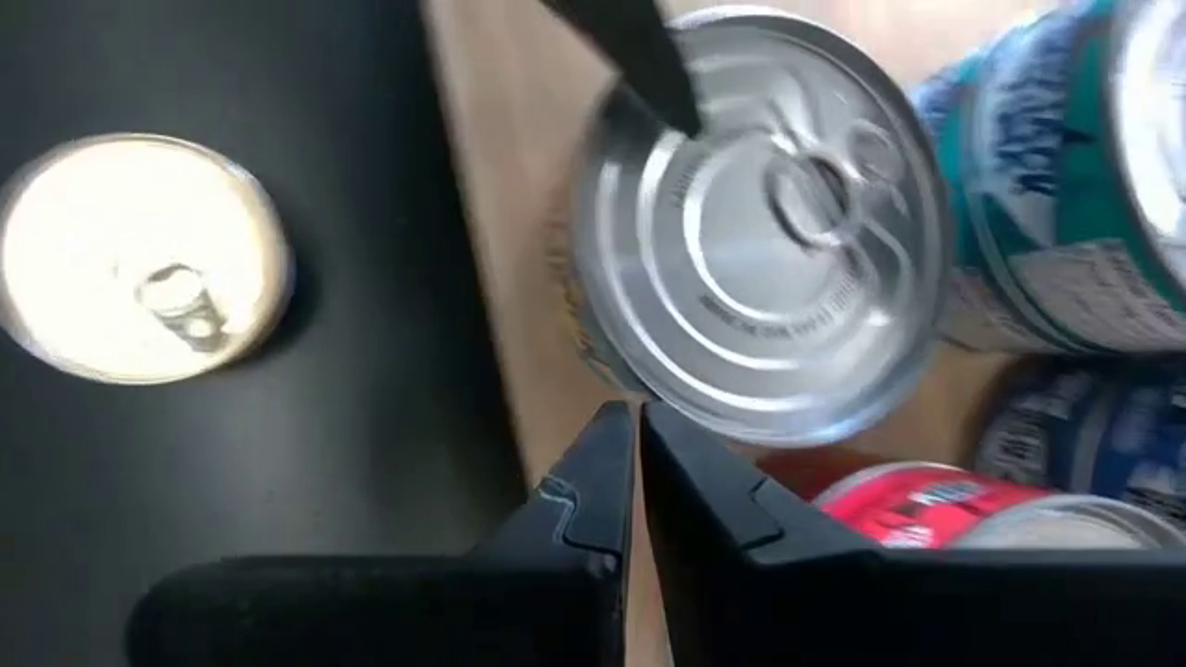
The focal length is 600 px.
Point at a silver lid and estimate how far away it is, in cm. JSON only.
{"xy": [764, 232], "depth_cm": 12.2}
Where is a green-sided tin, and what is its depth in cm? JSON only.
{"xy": [1060, 136], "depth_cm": 11.6}
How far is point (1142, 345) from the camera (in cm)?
12.8
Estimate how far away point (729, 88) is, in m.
0.119
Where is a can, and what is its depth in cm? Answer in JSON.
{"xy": [145, 256], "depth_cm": 20.9}
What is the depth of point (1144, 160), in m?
0.108
